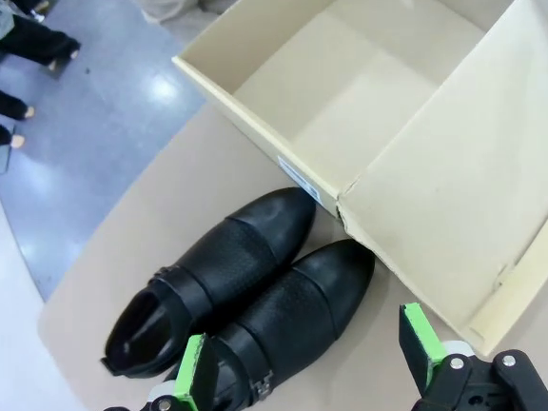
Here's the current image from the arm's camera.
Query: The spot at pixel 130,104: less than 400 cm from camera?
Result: yes
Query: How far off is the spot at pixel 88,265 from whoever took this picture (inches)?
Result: 17.1 in from the camera.
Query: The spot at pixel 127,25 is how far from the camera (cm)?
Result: I'd estimate 173.2 cm.
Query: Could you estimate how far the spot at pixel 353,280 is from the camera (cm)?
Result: That's 32.0 cm.
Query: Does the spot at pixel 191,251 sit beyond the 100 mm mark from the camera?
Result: yes
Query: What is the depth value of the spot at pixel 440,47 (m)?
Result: It's about 0.372 m away.
